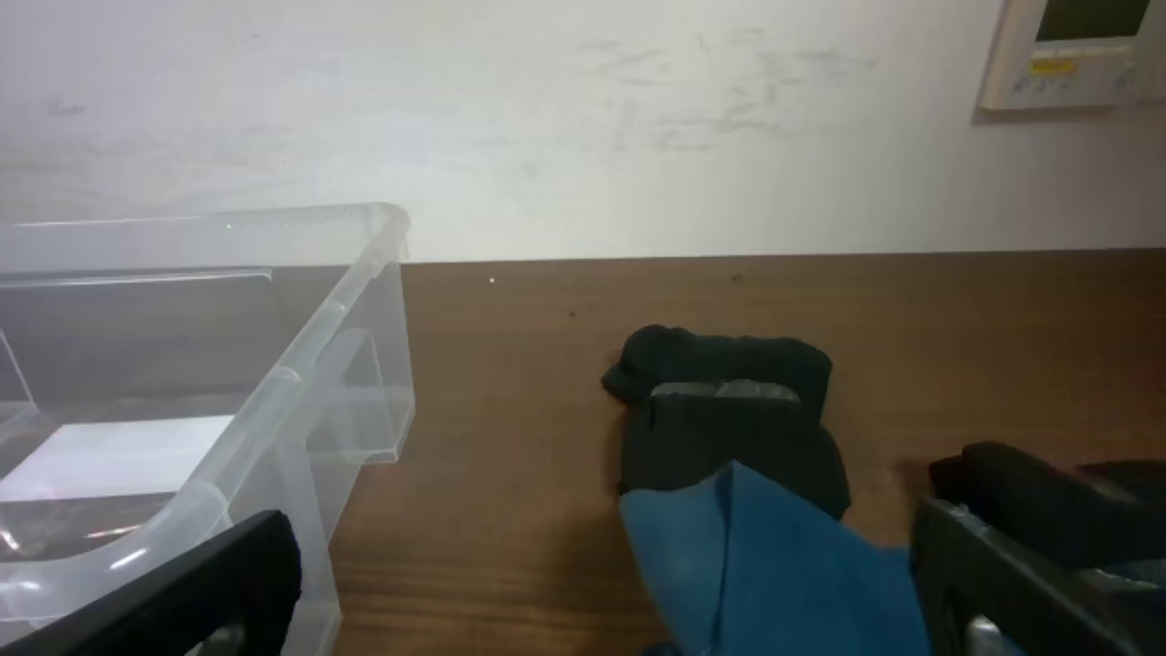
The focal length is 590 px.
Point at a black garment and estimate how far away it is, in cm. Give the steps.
Pixel: (669, 356)
Edges: (620, 360), (827, 382)
Span in pixels = √((827 − 620)² + (382 − 360)²) = 208 px
Actual span ≈ 13.6 cm
Depth = focal length × actual span ÷ span in pixels = 590 × 13.6 ÷ 208 = 38.6 cm
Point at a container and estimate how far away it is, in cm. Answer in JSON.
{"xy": [208, 374], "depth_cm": 43.5}
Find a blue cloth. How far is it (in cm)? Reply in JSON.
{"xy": [767, 582], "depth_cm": 20.0}
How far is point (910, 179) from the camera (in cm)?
56.8
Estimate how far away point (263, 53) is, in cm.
53.8
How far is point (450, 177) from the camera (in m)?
0.59
